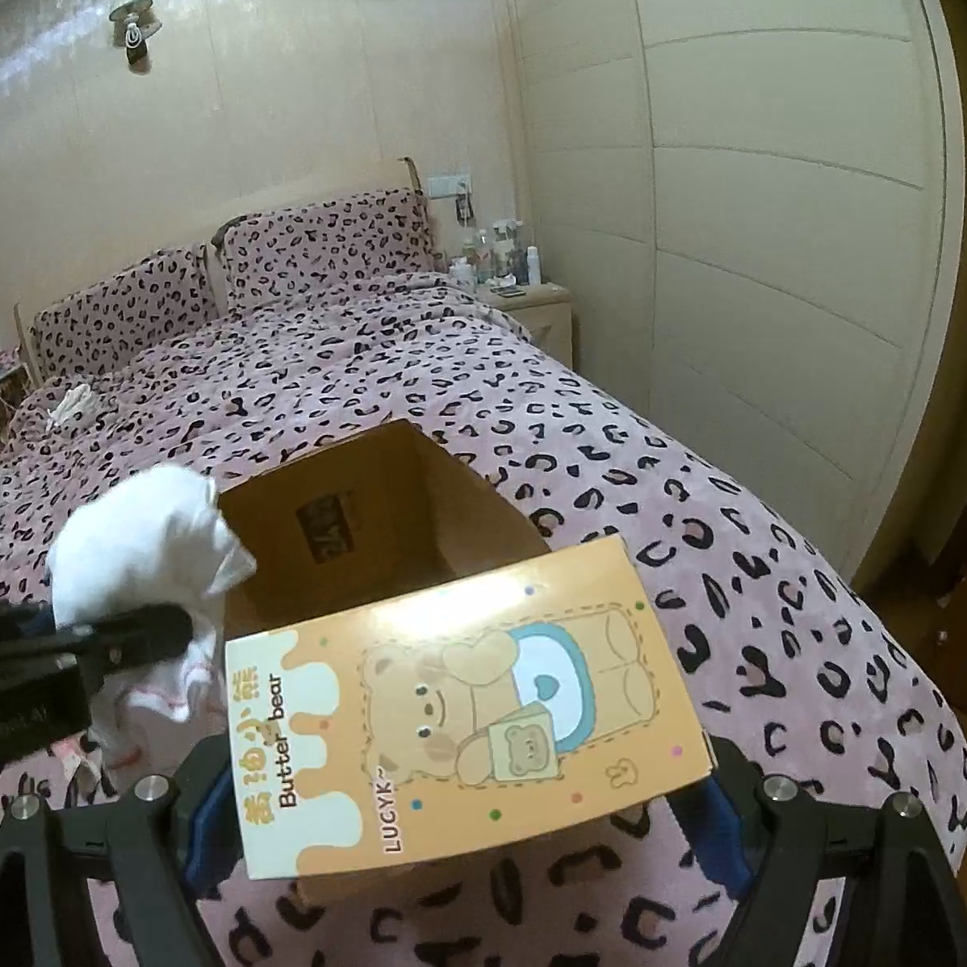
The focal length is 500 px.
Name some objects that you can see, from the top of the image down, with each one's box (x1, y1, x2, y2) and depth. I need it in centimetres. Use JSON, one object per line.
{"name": "leopard print pillow", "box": [220, 189, 433, 317], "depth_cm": 134.6}
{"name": "leopard print pillow", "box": [31, 245, 219, 378], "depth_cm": 125.2}
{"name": "beige nightstand", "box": [479, 283, 573, 368], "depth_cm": 158.9}
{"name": "brown cardboard box", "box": [219, 421, 549, 639], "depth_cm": 33.4}

